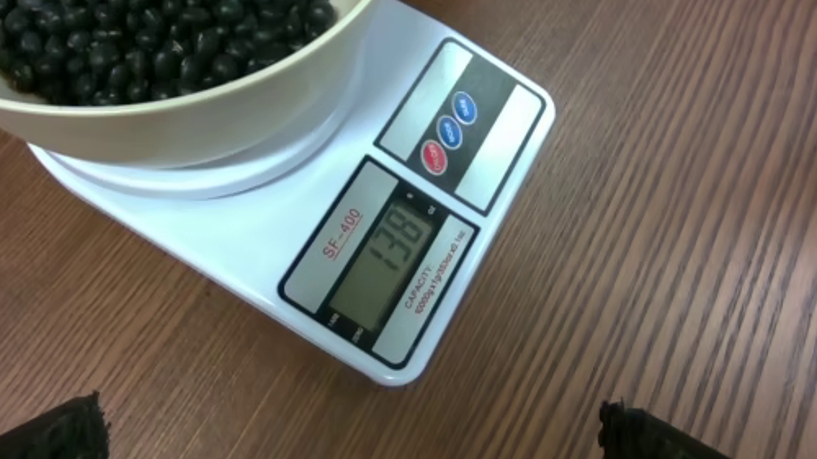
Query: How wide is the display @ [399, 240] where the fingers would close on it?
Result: 0.8 inches
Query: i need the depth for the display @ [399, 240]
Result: 8.3 inches
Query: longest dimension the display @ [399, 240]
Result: 1.9 inches
